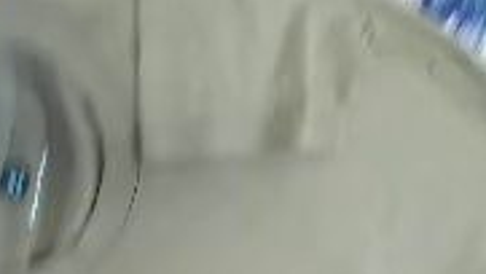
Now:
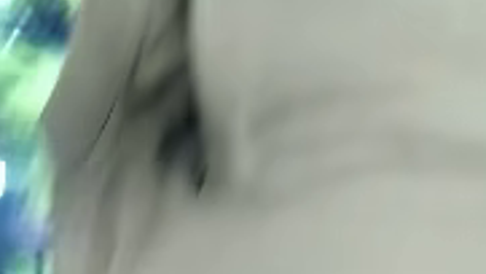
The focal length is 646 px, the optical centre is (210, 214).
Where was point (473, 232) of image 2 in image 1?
[252, 217]
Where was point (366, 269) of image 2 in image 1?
[154, 235]
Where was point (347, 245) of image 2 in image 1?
[136, 209]
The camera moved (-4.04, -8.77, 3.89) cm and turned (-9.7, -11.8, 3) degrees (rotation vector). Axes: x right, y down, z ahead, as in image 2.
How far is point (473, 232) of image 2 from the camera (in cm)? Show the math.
Match in image 1: (252, 217)
Lens distortion: small
Corrected for the turn = (252, 217) rotated by (9.7, 11.8, -3) degrees = (388, 98)
Parallax in y = 98 - 232 = -134 px
Pixels from centre = 98 - 214 = -116 px
Depth = (focal length × move down - pixels from centre × move ahead) / parallax = (646 × (-8.77) - (-116) × 3.89) / (-134) = (-5665.42 - (-451.24)) / (-134) = -5214.18 / (-134) = 38.9 cm
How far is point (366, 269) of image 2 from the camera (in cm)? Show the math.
Match in image 1: (154, 235)
Lens distortion: small
Corrected for the turn = (154, 235) rotated by (9.7, 11.8, -3) degrees = (286, 124)
Parallax in y = 124 - 269 = -145 px
Pixels from centre = 124 - 214 = -90 px
Depth = (focal length × move down - pixels from centre × move ahead) / parallax = (646 × (-8.77) - (-90) × 3.89) / (-145) = (-5665.42 - (-350.1)) / (-145) = -5315.32 / (-145) = 36.7 cm
